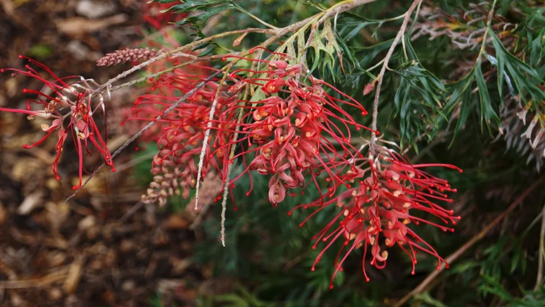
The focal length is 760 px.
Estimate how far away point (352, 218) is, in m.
0.456
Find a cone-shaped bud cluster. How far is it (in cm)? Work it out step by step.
Location: (292, 127)
Opposite edges: (237, 72), (339, 179)
Span in the image = √((339 − 237)² + (179 − 72)²) = 148 px
Actual span ≈ 8.2 cm
Distance from the camera = focal length × actual span / span in the image = 760 × 8.2 / 148 = 42.1 cm
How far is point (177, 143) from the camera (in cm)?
45.7
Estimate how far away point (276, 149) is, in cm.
41.5
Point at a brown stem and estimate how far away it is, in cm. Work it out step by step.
Location: (144, 129)
Opposite edges: (62, 203), (220, 70)
Span in the image = √((220 − 62)² + (203 − 70)²) = 207 px
Actual span ≈ 11.3 cm
Distance from the camera = focal length × actual span / span in the image = 760 × 11.3 / 207 = 41.5 cm
